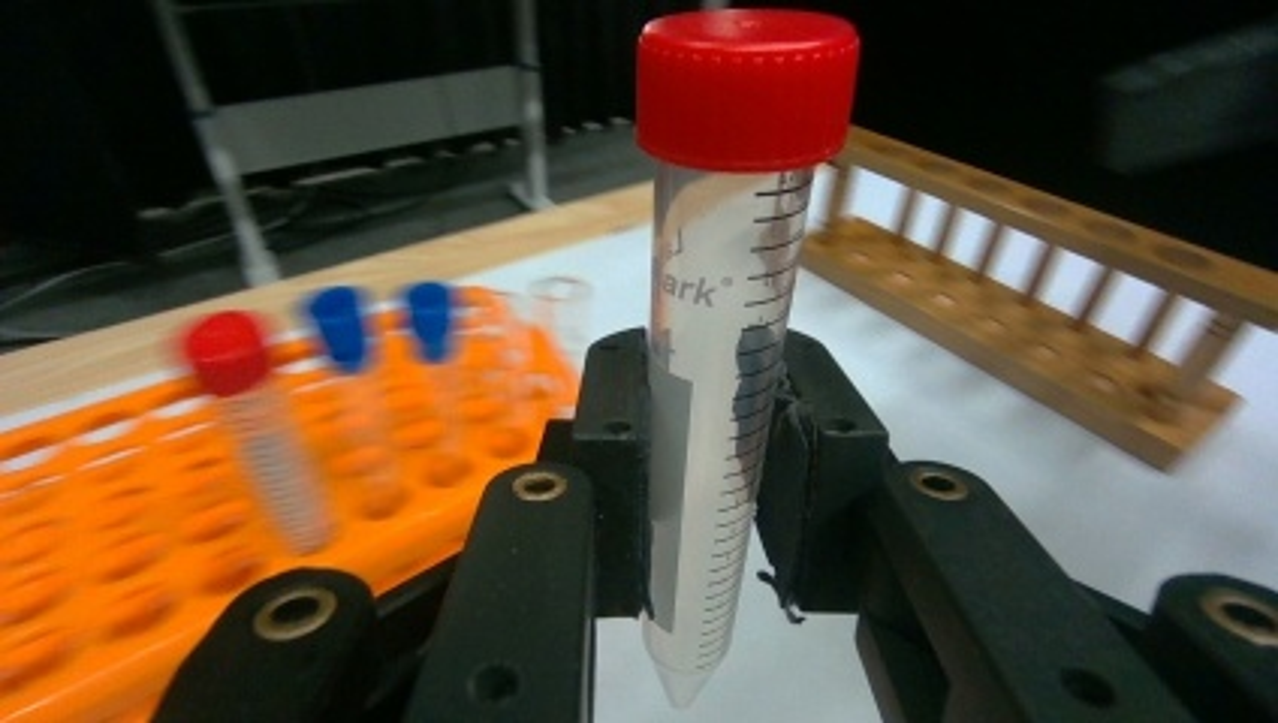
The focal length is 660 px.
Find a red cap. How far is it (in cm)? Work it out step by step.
Position in the image: (224, 344)
Endpoints: (214, 315), (238, 389)
Size in pixels = √((238 - 214)² + (389 - 315)²) = 78 px
True size ≈ 1.9 cm
Depth = focal length × true size / size in pixels = 660 × 1.9 / 78 = 16.1 cm
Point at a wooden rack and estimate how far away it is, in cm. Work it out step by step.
Position in the image: (1146, 399)
Endpoints: (820, 230), (1212, 369)
Size in pixels = √((1212 - 820)² + (369 - 230)²) = 416 px
True size ≈ 21.2 cm
Depth = focal length × true size / size in pixels = 660 × 21.2 / 416 = 33.6 cm
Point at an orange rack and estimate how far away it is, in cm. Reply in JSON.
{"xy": [140, 540], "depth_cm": 19.5}
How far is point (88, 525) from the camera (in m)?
0.198
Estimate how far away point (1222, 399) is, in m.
0.313
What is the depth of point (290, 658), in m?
0.051
